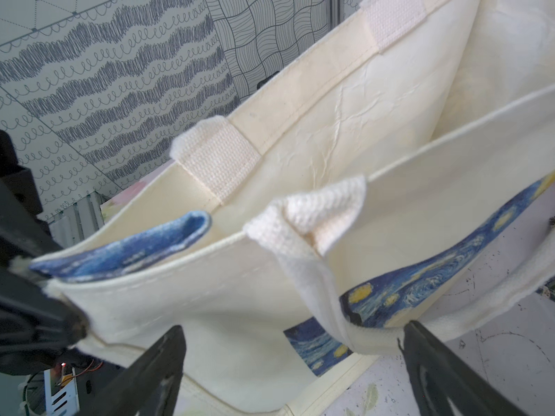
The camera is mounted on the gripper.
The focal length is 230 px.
* **camera depth of the spot at (x=339, y=122):** 19 centimetres
* **camera range to the white webbing handle seen at (x=321, y=201):** 7 centimetres
* **the spot at (x=55, y=121) camera distance:** 44 centimetres
* **the spot at (x=129, y=105) depth from viewpoint:** 48 centimetres
* **relative depth the spot at (x=342, y=383) wrt the spot at (x=406, y=16):** 11 centimetres
* **the white webbing handle seen at (x=321, y=201)–the spot at (x=190, y=70) distance:** 55 centimetres
